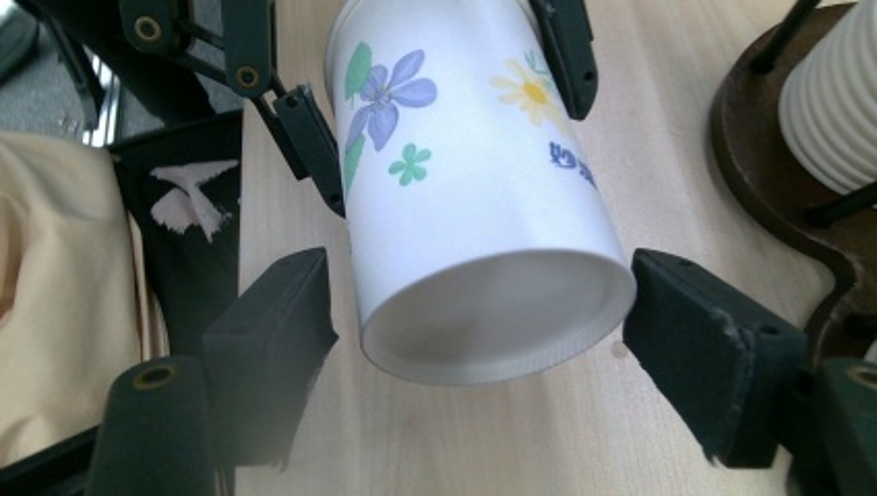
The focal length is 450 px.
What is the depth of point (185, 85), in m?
0.423
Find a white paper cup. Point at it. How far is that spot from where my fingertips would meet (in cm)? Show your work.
Where the fingertips would meet: at (473, 273), depth ≈ 11.2 cm
White paper cup: at (491, 273), depth ≈ 7.6 cm
Forward = object depth - fingertip depth = 7.6 - 11.2 = -3.6 cm
Right of the fingertips ≈ 0.0 cm
Down from the fingertips ≈ -0.2 cm
Straight-line distance = √(forward² + right² + down²) = √((-3.6)² + 0.0² + (-0.2)²) = 3.6 cm
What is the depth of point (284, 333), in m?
0.071
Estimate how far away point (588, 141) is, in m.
0.190
